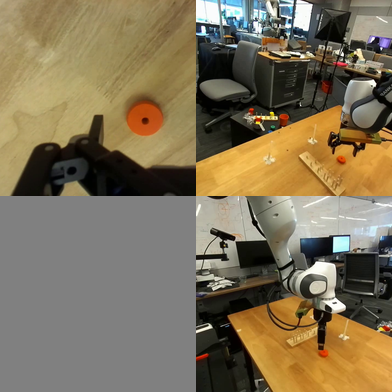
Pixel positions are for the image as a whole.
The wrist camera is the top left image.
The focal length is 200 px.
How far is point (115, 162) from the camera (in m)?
0.09
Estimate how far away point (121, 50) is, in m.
0.19
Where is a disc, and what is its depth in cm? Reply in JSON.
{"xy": [138, 121], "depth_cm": 20.0}
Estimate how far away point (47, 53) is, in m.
0.20
